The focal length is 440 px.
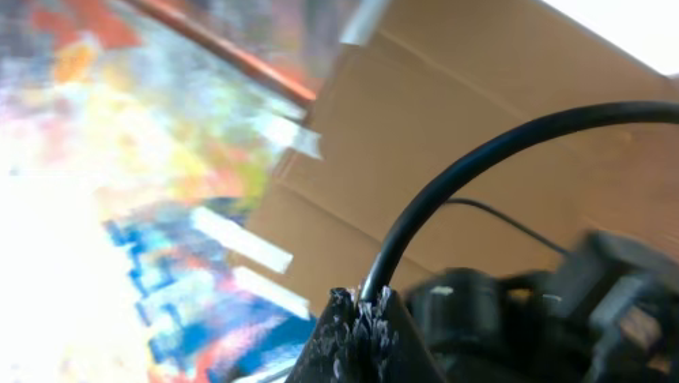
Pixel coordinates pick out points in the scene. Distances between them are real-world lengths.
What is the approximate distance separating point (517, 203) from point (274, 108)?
56.3 cm

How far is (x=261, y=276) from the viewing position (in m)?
0.996

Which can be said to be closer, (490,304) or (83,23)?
(490,304)

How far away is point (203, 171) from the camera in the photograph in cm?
98.0

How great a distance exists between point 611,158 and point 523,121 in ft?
0.668

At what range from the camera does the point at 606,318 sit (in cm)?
24.5

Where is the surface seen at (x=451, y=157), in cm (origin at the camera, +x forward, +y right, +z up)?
(93.6, 23.9, 7.3)

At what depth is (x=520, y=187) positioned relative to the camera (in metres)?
0.933

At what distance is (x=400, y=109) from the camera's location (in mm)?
931

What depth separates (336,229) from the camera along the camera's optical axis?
972 mm

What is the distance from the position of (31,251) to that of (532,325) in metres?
1.111

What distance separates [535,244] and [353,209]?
15.81 inches

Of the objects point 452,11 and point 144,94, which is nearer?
point 452,11

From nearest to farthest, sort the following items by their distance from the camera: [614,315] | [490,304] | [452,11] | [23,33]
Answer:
[614,315]
[490,304]
[452,11]
[23,33]

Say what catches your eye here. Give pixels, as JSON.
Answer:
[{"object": "long black cable", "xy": [577, 116]}]

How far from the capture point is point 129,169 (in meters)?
0.991

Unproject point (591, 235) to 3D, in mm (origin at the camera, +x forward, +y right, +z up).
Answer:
(265, 154, -27)

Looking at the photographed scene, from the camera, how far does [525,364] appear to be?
26.1cm
